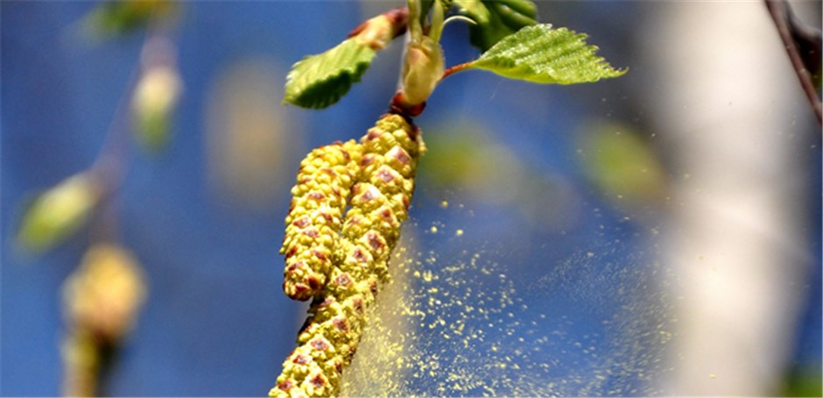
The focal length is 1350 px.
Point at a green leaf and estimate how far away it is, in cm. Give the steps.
Location: (546, 58)
Endpoints: (469, 63), (625, 70)
Apparent span = √((625 − 469)² + (70 − 63)²) = 156 px
True span ≈ 2.0 cm
Distance from the camera = focal length × true span / apparent span = 1350 × 2.0 / 156 = 17.3 cm
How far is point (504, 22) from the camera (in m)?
0.192
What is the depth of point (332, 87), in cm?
17.2
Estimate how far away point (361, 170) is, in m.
0.178
